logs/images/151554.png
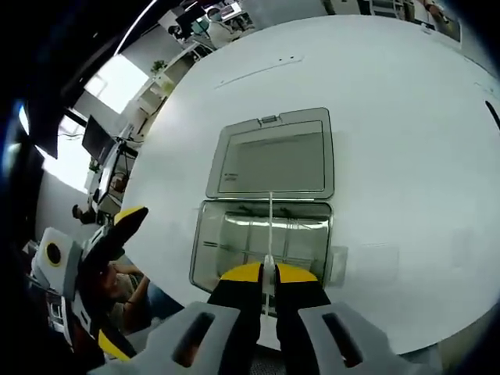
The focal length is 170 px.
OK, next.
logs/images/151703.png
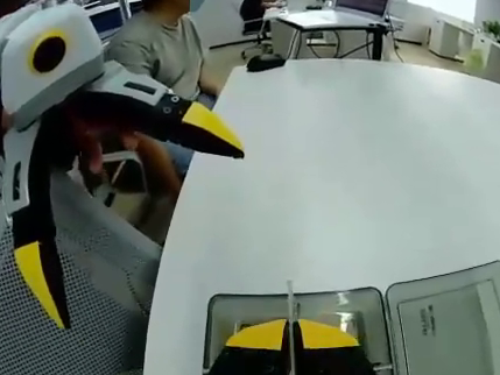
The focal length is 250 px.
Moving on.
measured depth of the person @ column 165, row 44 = 67.7 cm
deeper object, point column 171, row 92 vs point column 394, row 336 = Point column 171, row 92
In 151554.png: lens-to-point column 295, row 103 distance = 26.2 cm
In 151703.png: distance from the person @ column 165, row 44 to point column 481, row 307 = 92.3 cm
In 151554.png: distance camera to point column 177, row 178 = 34.3 cm
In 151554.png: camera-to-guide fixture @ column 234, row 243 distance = 21.9 cm
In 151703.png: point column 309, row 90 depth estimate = 45.1 cm
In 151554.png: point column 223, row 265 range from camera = 21.5 cm
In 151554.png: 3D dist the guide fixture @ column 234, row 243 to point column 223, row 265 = 3.7 cm
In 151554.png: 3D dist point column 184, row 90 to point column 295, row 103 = 63.5 cm
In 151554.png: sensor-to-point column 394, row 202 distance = 14.7 cm
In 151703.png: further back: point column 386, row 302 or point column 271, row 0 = Point column 271, row 0
